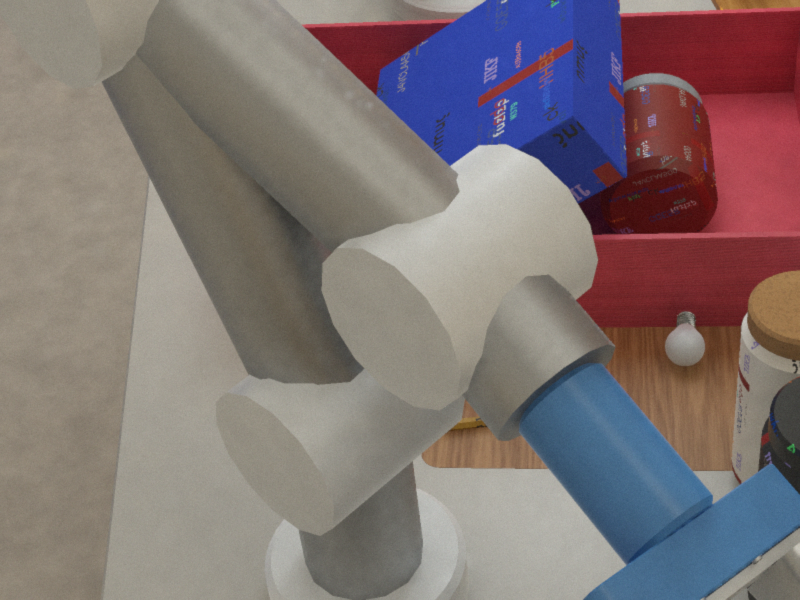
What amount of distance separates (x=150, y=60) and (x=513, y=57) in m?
0.42

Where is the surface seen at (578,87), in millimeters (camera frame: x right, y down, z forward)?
(111, -132, 964)

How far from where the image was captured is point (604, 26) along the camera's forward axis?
1.06 meters

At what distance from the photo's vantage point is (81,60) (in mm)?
662

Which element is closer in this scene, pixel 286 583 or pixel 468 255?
pixel 468 255

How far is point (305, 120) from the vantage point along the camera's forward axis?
65.9 centimetres

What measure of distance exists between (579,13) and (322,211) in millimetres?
419

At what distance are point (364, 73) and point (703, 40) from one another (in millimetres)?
258

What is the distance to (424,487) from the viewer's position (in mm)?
926

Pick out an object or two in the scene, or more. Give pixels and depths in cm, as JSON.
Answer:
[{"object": "jar", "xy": [663, 161], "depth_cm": 101.2}]

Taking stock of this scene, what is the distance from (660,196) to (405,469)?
0.33 m

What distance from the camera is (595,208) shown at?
110.0cm

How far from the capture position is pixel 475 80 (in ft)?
3.45

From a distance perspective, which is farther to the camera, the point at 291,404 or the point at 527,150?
the point at 527,150

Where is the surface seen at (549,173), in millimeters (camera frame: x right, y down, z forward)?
(66, -56, 685)

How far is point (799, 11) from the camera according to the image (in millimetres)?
1134

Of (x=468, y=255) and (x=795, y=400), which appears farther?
(x=795, y=400)

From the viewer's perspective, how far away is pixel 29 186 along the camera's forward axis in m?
2.61
